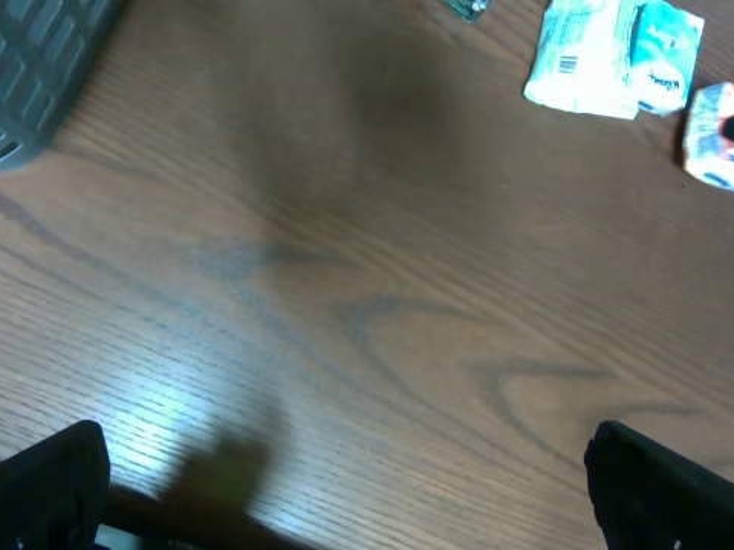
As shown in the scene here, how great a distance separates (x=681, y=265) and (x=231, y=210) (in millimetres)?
356

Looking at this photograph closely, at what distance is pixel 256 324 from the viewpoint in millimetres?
324

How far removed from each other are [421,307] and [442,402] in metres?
0.07

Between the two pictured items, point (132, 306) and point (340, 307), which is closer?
point (132, 306)

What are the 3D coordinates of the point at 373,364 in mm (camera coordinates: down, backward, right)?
(62, -343, 4)

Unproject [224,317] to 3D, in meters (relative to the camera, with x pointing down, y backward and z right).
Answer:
(0.027, -0.319, -0.093)

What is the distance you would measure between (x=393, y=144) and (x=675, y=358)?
0.926 feet

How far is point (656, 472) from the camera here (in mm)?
77

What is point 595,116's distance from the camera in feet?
1.30

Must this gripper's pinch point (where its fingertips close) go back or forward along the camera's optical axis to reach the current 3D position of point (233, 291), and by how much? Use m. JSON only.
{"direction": "forward", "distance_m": 0.226}

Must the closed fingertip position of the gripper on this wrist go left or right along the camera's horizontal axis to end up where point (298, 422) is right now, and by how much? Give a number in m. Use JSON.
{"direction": "left", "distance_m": 0.040}

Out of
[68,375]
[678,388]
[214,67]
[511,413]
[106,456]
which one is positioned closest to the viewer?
[106,456]

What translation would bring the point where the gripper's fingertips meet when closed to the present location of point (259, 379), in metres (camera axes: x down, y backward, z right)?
(0.035, -0.227, -0.065)

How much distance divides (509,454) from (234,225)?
25.5 centimetres

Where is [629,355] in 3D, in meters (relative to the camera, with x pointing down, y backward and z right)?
(0.063, -0.395, 0.204)

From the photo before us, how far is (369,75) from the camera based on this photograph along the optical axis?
351 millimetres

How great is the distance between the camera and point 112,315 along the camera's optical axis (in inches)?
11.86

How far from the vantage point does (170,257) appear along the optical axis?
31.2 centimetres

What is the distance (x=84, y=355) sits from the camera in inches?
11.65

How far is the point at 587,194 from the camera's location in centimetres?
39.3

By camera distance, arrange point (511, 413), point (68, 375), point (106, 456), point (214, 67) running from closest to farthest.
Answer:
point (106, 456)
point (68, 375)
point (214, 67)
point (511, 413)

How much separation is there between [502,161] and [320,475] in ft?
0.85

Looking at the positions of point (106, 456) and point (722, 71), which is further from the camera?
point (722, 71)

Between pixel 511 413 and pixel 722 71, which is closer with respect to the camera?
pixel 511 413

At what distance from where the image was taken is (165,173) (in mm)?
313

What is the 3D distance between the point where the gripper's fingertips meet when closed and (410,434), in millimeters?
266

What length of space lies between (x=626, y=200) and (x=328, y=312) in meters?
0.26
